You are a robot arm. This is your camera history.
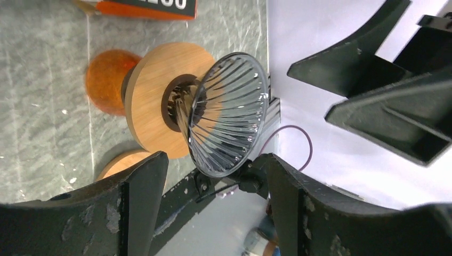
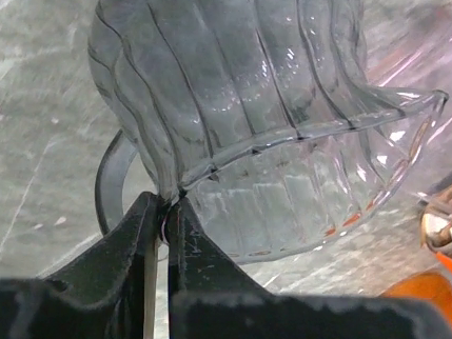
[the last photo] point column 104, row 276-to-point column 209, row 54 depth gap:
0.055 meters
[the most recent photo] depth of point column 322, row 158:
0.158 meters
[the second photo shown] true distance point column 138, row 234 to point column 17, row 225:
0.179 meters
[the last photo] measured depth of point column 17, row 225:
0.252 meters
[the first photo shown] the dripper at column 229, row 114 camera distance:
0.238 meters
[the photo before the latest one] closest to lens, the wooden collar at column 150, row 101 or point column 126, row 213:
Point column 126, row 213
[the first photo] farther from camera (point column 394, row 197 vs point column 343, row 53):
Point column 394, row 197
